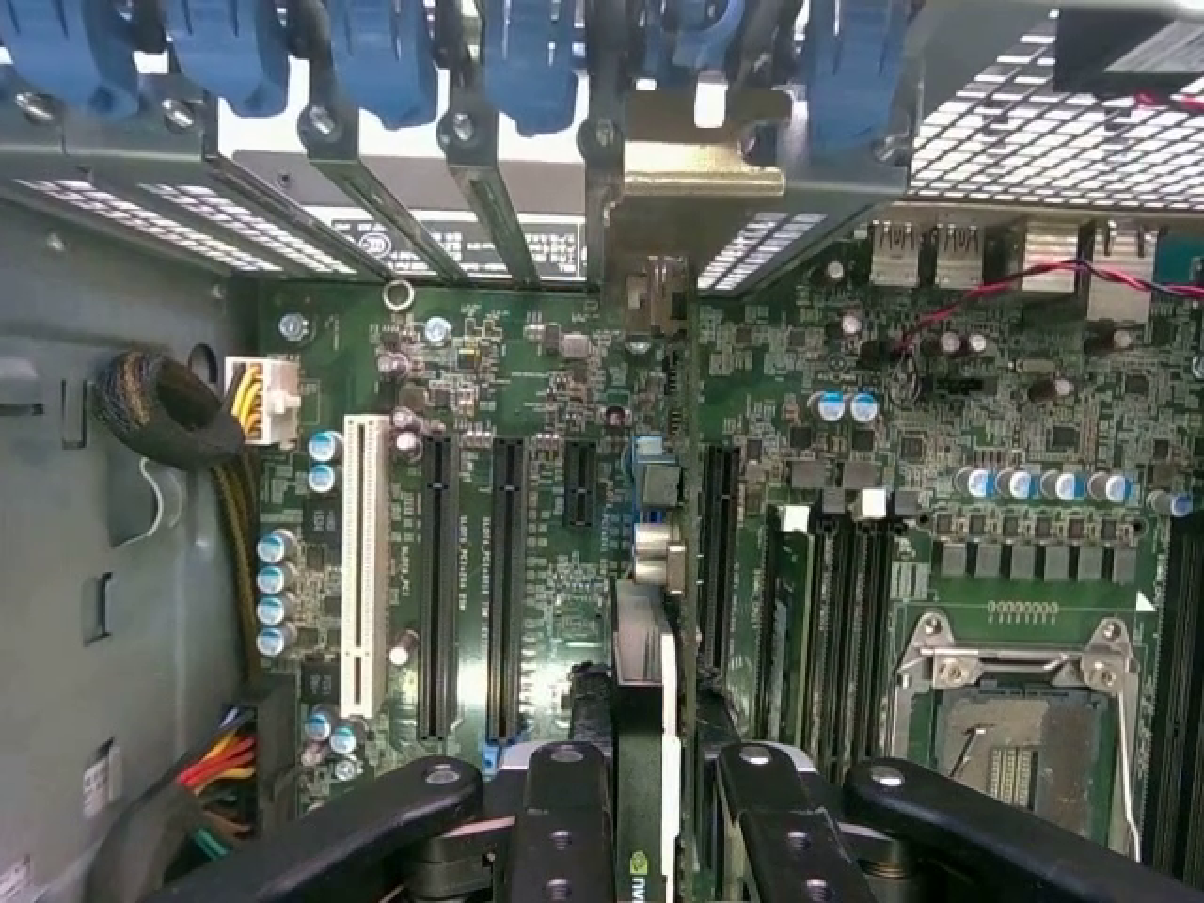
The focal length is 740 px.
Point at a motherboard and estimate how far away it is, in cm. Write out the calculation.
Position in the image: (937, 512)
Opposite edges: (261, 508), (1169, 552)
Size in pixels = sqrt((1169 - 261)**2 + (552 - 508)**2) = 909 px
Real size ~ 27.4 cm
Depth = focal length * real size / size in pixels = 740 * 27.4 / 909 = 22.3 cm
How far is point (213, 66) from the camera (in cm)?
9.3
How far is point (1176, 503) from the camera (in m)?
0.21
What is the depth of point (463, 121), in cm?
10.4
